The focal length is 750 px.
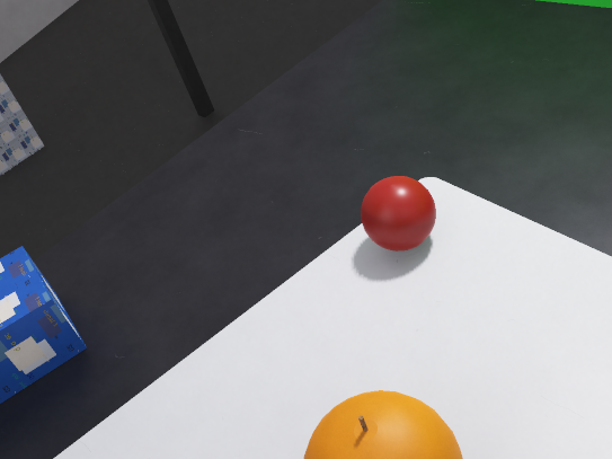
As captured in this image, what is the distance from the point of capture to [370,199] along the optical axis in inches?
21.68

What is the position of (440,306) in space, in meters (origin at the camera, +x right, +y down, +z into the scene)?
(0.094, 0.053, 0.521)

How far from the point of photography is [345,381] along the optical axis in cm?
49.5

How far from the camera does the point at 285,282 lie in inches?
23.08

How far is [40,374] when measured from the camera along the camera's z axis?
0.585 m

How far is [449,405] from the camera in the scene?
0.458m

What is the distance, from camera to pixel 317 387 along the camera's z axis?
0.498 metres

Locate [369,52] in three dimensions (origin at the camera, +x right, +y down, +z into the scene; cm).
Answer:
(7.1, -19.9, 84.1)

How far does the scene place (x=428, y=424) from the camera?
373mm

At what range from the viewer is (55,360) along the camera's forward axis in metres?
0.587

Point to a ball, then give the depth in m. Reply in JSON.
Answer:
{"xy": [398, 213], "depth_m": 0.536}
